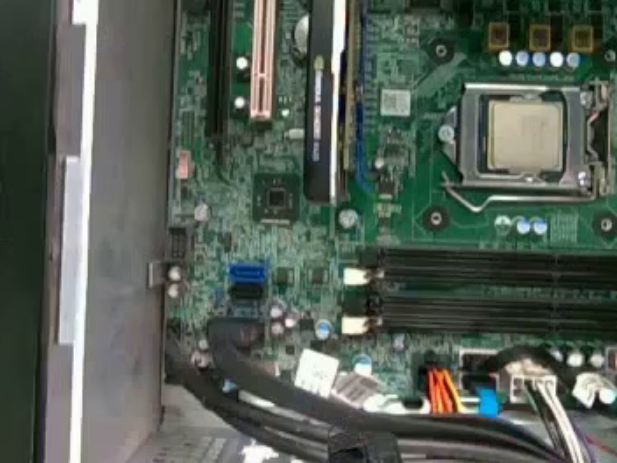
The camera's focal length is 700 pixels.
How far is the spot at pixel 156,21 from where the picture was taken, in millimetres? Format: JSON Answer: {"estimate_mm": 284}
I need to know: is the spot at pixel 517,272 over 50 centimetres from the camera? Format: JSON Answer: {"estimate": false}
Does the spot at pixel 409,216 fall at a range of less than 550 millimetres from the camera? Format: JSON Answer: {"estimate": true}
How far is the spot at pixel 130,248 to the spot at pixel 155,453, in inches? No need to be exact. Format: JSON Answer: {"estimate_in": 3}
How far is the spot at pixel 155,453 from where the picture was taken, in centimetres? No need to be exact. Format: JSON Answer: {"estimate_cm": 29}
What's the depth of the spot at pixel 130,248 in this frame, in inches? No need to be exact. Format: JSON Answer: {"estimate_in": 11}
